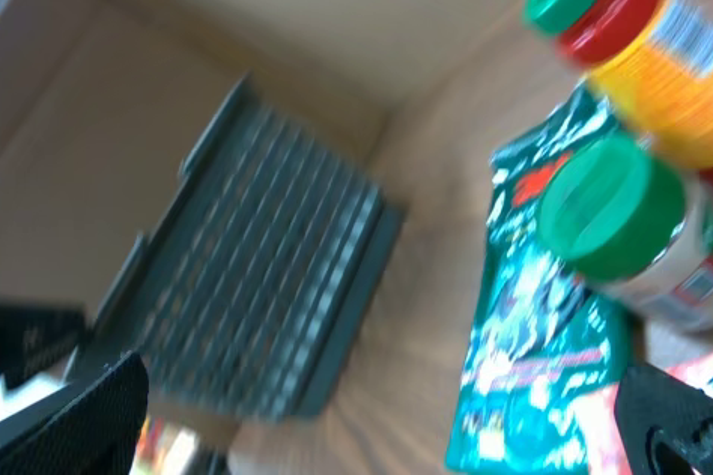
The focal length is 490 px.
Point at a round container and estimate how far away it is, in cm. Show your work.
Pixel: (668, 250)
Edges: (617, 298), (691, 179)
Apparent size = √((691 - 617)² + (298 - 179)²) = 140 px
True size ≈ 6.0 cm
Depth = focal length × true size / apparent size = 490 × 6.0 / 140 = 21.0 cm
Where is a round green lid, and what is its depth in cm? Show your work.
Pixel: (612, 211)
Edges: (571, 265), (650, 156)
Apparent size = √((650 - 571)² + (265 - 156)²) = 135 px
True size ≈ 5.5 cm
Depth = focal length × true size / apparent size = 490 × 5.5 / 135 = 20.0 cm
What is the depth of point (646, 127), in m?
0.215
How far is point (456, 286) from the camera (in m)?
0.461
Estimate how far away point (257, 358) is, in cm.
57.1
